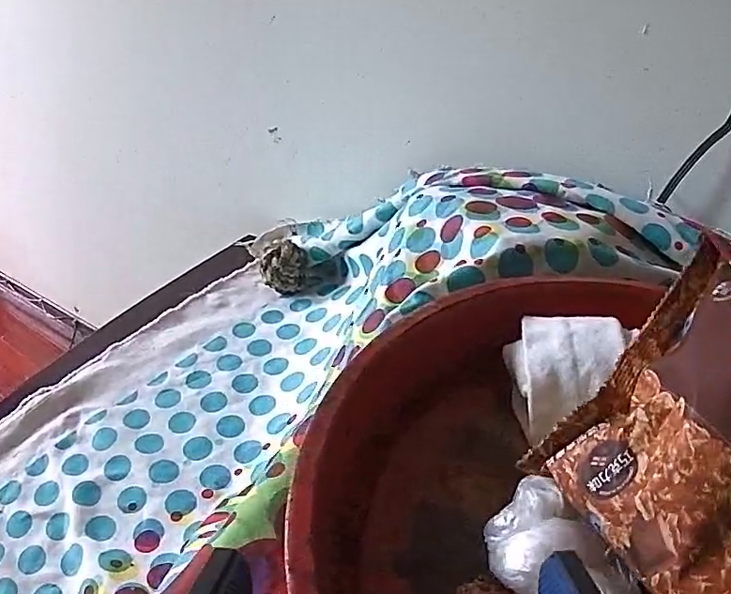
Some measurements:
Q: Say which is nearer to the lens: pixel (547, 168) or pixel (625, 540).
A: pixel (625, 540)
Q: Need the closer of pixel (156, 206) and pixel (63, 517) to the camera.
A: pixel (63, 517)
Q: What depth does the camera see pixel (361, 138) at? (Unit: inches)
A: 23.3 in
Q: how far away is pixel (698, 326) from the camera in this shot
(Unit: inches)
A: 6.5 in
